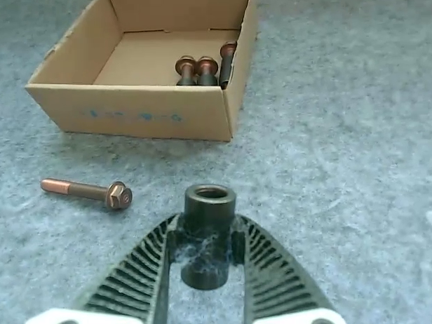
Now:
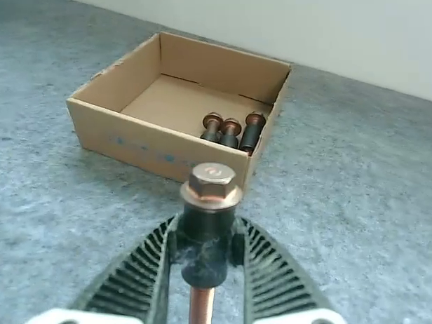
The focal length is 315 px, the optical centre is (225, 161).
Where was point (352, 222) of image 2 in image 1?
[355, 129]
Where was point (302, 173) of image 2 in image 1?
[293, 93]
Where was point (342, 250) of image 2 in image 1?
[349, 160]
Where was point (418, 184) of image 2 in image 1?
[423, 68]
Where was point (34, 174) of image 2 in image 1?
[25, 170]
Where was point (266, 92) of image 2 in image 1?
[236, 18]
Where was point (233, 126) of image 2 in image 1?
[208, 64]
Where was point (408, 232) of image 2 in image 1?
[419, 122]
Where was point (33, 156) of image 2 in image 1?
[19, 154]
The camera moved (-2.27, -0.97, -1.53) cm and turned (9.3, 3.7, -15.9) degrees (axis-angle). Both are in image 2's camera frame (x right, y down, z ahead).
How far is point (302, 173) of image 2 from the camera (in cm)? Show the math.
Same point in image 1: (293, 93)
Lens distortion: small
Corrected for the turn = (293, 93) rotated by (-9.3, -3.7, 15.9) degrees = (280, 163)
Disparity in x = 280 - 302 = -22 px
Pixels from centre = 280 - 225 = 55 px
Depth = (focal length * move right - pixels from centre * move ahead) / disparity = (315 * (-2.27) - 55 * (-1.53)) / (-22) = (-715.05 - (-84.15)) / (-22) = -630.9 / (-22) = 28.7 cm
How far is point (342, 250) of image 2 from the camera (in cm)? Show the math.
Same point in image 1: (349, 160)
Lens distortion: small
Corrected for the turn = (349, 160) rotated by (-9.3, -3.7, 15.9) degrees = (317, 242)
Disparity in x = 317 - 342 = -25 px
Pixels from centre = 317 - 225 = 92 px
Depth = (focal length * move right - pixels from centre * move ahead) / disparity = (315 * (-2.27) - 92 * (-1.53)) / (-25) = (-715.05 - (-140.76)) / (-25) = -574.29 / (-25) = 23.0 cm
